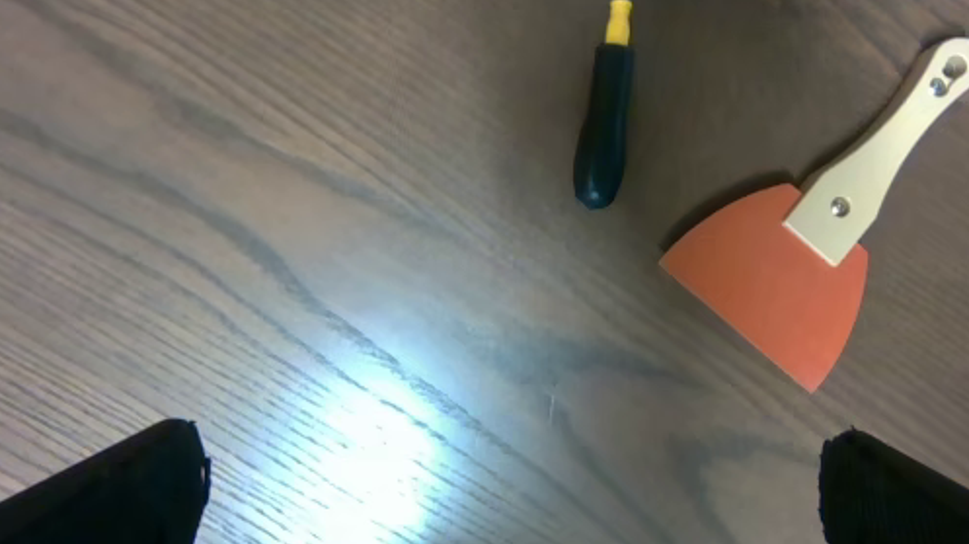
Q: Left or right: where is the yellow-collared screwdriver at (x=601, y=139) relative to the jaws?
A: right
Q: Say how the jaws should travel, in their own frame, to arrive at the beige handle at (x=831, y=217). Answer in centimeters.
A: 14.8 centimeters right, 5.1 centimeters down, 20.1 centimeters forward
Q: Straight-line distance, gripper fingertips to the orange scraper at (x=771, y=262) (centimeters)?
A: approximately 23.8 centimeters
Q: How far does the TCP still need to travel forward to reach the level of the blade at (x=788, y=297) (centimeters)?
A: approximately 18.6 centimeters
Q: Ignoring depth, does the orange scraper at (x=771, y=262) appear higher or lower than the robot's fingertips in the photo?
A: higher
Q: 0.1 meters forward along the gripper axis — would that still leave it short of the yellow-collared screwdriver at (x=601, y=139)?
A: yes
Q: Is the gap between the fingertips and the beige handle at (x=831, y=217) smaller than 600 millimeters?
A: yes
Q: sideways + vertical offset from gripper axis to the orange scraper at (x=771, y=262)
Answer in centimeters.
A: 12.0 centimeters right, 7.0 centimeters down
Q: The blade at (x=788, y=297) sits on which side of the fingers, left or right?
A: right
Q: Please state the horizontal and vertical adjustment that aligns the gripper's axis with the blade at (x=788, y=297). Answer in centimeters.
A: 12.9 centimeters right, 8.5 centimeters down
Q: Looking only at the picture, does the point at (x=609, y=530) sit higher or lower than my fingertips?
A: lower
